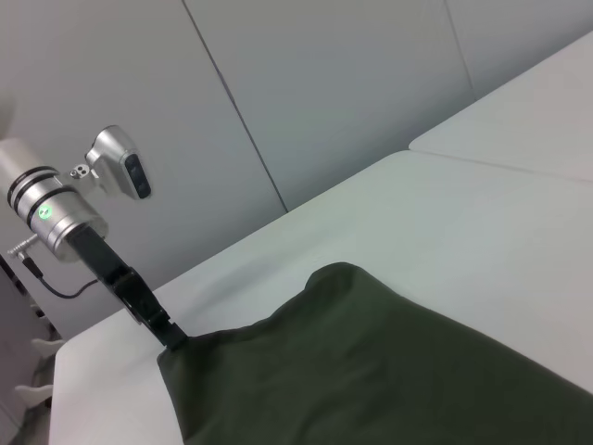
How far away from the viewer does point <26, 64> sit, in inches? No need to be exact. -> 30
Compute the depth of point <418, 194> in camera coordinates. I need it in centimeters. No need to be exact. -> 72
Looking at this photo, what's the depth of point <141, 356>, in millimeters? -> 662
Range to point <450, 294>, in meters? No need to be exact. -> 0.50
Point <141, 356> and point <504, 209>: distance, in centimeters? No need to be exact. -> 44
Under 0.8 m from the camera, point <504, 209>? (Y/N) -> Y
